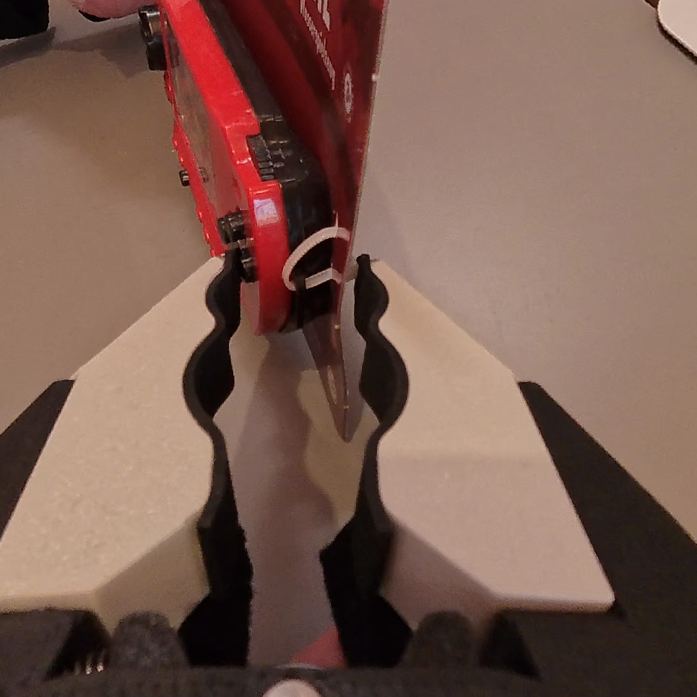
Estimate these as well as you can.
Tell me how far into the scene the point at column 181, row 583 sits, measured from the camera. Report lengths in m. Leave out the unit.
0.070
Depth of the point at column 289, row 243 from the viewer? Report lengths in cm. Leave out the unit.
13.5
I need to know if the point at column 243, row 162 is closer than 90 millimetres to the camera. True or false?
False
